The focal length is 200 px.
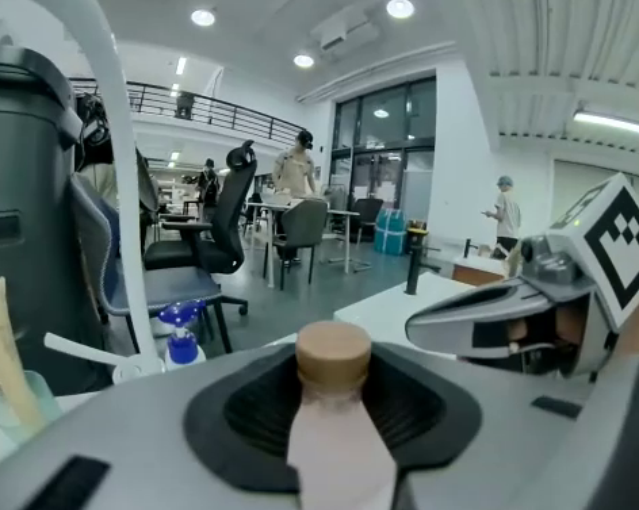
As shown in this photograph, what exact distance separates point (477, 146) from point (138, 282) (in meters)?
4.529

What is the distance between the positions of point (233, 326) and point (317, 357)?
49.28 inches

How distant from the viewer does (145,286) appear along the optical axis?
60.2 cm

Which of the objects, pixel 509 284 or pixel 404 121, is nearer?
pixel 509 284

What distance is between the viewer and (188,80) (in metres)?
3.542

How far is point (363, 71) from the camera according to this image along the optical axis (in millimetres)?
3832

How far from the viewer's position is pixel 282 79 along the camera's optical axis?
4607mm

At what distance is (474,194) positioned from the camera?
10.013 feet

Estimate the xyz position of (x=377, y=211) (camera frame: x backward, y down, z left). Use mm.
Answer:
(-2674, -590, -783)

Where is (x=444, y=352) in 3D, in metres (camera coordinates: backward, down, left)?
(-0.121, 0.069, -0.086)

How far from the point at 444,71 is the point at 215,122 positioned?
17.893 ft

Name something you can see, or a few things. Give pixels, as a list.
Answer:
- small pale pink bottle [335,434]

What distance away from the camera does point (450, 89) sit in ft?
9.552

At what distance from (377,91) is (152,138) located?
5.594m

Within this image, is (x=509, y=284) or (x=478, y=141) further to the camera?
(x=478, y=141)

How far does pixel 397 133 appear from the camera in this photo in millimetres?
4183

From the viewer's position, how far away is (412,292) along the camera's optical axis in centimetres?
67.8
